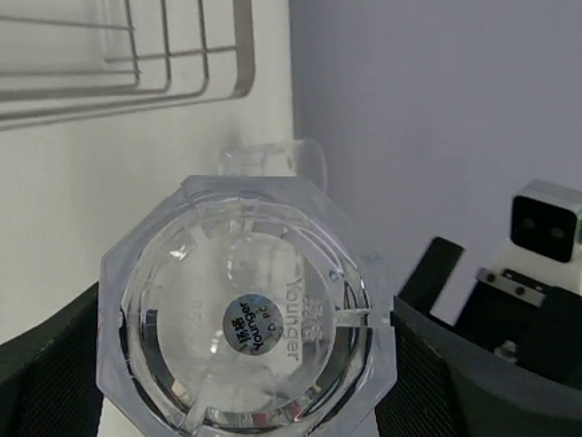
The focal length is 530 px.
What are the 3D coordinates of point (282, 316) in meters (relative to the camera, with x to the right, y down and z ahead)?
(-0.002, 0.024, 0.128)

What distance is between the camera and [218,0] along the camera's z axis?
513 mm

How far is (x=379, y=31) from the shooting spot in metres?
0.723

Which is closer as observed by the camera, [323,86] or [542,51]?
[542,51]

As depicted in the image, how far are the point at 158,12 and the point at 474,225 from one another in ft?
1.637

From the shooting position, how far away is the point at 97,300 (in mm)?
119

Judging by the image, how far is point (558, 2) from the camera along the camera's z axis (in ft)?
2.079

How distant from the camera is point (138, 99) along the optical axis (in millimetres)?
410

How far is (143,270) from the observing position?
0.124 metres

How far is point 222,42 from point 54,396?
0.485 metres

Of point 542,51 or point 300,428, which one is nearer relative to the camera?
point 300,428

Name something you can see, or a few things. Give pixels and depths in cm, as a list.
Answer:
- rack (34, 38): 31.8 cm

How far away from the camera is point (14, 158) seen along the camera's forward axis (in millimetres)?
309

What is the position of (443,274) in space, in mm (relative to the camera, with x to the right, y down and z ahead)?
(100, 37, 354)

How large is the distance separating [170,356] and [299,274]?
0.120ft

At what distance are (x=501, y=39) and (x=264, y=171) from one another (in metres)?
0.368

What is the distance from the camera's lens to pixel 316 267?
0.130 metres

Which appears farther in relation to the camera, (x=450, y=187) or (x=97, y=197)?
(x=450, y=187)
